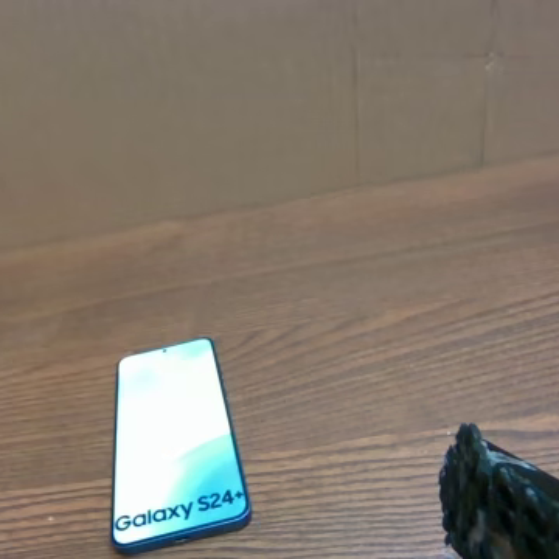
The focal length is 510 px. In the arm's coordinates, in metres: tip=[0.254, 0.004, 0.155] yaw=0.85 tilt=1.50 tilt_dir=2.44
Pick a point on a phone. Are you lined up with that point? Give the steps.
Phone: at (177, 483)
Where the gripper would land, going straight down: below the picture
Gap right in the picture ~ -0.047 m
Gap up in the picture ~ 0.123 m
Picture right, in the arm's axes = (cos(yaw), sin(yaw)) = (cos(0.85), sin(0.85)) = (0.660, 0.751)
Picture up, in the arm's axes = (-sin(yaw), cos(yaw)) = (-0.751, 0.660)
Move = gap right * picture right + gap up * picture up = -0.047 * (0.660, 0.751) + 0.123 * (-0.751, 0.660) = (-0.123, 0.046) m
Target = tip + move = (0.254, 0.004) + (-0.123, 0.046) = (0.131, 0.050) m
Distance to move = sqrt((-0.123)**2 + 0.046**2) = 0.131 m
Lined up (within 0.02 m)? 0.131 >= 0.02, so no
